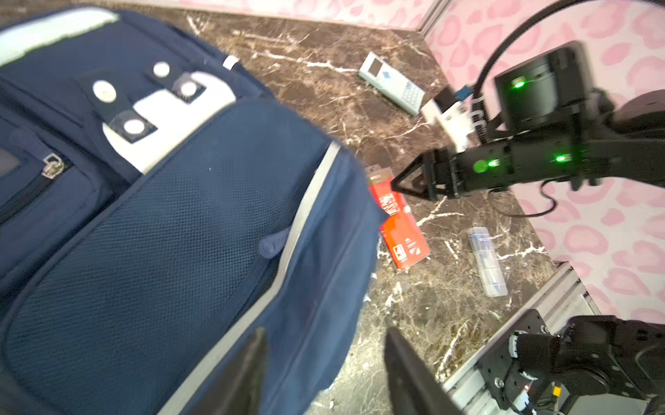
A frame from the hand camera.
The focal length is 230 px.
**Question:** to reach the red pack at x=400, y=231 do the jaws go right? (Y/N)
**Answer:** Y

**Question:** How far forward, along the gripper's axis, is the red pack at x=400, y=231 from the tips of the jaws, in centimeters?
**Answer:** 29.0 centimeters

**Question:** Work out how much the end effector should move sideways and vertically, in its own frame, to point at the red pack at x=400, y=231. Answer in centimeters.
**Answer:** right by 13.5 centimeters; down by 13.6 centimeters

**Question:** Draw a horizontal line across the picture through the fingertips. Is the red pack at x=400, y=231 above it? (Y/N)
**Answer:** Y

